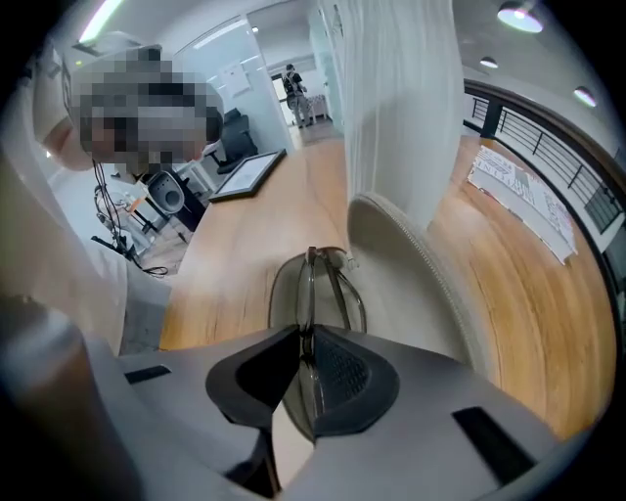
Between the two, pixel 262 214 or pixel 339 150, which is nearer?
pixel 262 214

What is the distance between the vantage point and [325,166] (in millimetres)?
346

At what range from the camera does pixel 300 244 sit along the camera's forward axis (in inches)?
9.19

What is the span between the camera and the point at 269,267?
228mm

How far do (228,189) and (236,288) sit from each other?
0.348 meters

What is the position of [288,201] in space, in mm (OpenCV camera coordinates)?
(-48, -108, 307)

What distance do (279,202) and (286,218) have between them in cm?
6.3

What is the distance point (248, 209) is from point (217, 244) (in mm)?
106

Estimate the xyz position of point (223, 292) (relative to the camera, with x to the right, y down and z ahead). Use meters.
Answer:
(-0.145, 0.068, 0.224)

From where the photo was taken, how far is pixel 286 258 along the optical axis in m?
0.229

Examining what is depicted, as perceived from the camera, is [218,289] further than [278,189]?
No

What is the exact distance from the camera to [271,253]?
0.790ft

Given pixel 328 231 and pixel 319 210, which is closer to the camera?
pixel 328 231

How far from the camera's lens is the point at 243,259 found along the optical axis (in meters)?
0.250

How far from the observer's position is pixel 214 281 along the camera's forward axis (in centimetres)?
24.0

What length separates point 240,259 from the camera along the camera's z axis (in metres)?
0.251

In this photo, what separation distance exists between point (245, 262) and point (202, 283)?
9.9cm
